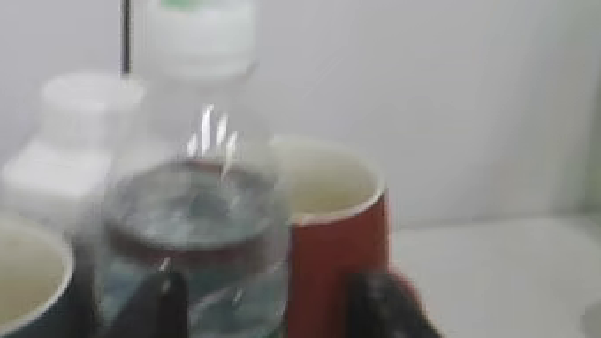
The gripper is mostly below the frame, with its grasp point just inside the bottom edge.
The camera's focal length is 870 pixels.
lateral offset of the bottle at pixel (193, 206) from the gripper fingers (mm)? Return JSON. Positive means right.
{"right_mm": -18}
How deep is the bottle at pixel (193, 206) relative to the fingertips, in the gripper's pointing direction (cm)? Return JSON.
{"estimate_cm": 11.7}
